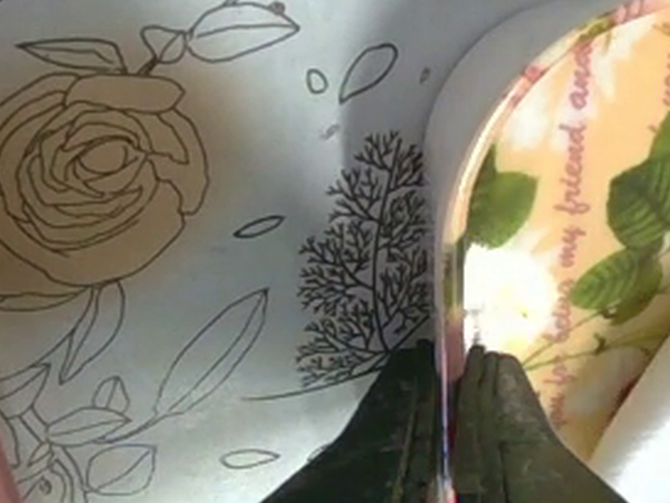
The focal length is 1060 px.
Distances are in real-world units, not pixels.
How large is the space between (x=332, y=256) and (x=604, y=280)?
0.154 ft

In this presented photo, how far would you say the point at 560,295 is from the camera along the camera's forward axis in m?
0.15

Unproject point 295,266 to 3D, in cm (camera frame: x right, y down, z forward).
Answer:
(-0.4, 0.2, 13.2)

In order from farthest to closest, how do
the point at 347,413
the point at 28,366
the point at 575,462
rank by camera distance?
the point at 347,413 → the point at 28,366 → the point at 575,462

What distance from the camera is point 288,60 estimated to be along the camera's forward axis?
0.12 meters

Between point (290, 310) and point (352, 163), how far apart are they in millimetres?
21

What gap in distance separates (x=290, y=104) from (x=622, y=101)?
0.157 feet

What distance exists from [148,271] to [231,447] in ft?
0.11

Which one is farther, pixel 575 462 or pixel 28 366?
pixel 28 366

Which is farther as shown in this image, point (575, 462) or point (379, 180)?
point (379, 180)

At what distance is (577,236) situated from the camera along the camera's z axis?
0.15 metres

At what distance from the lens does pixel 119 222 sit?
4.61 inches

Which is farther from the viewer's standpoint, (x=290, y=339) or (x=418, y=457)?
(x=290, y=339)

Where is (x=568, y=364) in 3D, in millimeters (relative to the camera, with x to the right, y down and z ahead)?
(37, 18, 162)

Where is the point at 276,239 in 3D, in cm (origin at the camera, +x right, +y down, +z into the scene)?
(-0.7, -0.1, 12.8)

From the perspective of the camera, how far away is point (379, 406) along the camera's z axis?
11.4cm

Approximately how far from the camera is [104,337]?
124 millimetres

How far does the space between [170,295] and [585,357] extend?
0.07m

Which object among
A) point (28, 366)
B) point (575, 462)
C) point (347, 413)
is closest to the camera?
point (575, 462)

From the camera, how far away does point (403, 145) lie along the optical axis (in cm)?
13.0

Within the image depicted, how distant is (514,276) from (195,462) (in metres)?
0.05

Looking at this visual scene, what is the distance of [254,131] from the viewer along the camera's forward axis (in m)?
0.12

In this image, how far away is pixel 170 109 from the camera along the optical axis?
11.3 cm
